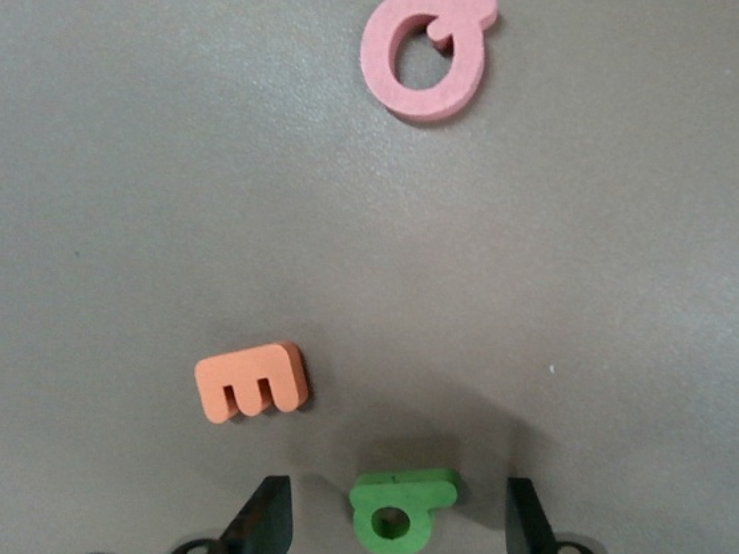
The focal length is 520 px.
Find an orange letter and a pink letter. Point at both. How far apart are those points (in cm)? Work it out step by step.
Orange letter: pixel (254, 381), depth ≈ 15.4 cm
Pink letter: pixel (428, 59), depth ≈ 14.1 cm
Gap across the image ≈ 10.5 cm
Depth gap = 15.4 - 14.1 = 1.3 cm
Straight-line distance = √(gap across the image² + depth gap²) = √(10.5² + 1.3²) = 10.6 cm
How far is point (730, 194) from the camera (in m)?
0.14
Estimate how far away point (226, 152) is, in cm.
15.3
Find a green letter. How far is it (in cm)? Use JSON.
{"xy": [400, 509], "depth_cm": 15.3}
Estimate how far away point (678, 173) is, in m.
0.14
